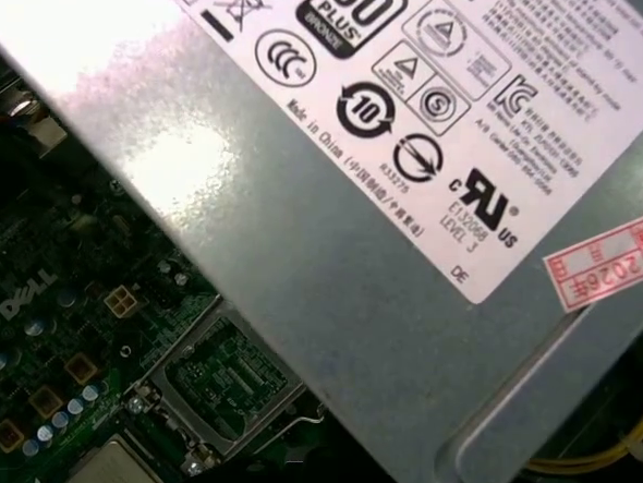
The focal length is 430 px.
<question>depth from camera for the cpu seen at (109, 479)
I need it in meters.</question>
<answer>roughly 0.165 m</answer>
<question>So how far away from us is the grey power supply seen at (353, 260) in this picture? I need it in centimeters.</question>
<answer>roughly 4.8 cm</answer>
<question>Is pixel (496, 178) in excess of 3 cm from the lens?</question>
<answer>yes</answer>
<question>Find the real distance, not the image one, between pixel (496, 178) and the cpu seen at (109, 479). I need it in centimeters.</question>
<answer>roughly 18.4 cm</answer>
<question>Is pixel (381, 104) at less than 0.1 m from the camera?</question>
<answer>yes</answer>
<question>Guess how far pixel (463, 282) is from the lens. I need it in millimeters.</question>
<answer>roughly 49 mm</answer>
